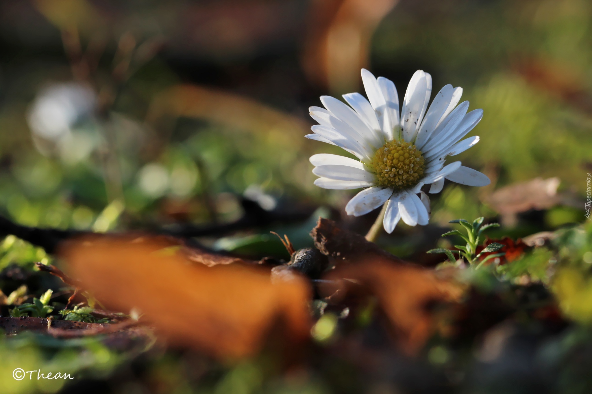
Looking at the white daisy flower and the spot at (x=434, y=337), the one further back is the white daisy flower.
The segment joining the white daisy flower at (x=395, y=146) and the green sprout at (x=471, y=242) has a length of 0.7 in.
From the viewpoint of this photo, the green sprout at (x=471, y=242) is 2.8 in away.
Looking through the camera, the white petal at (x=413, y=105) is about 3.2 in away.
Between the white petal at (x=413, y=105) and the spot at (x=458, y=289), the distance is 1.1 in.
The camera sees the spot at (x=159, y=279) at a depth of 2.4 in.
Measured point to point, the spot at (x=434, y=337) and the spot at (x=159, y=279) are 1.1 in apart.
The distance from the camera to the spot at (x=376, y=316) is 2.5 in.
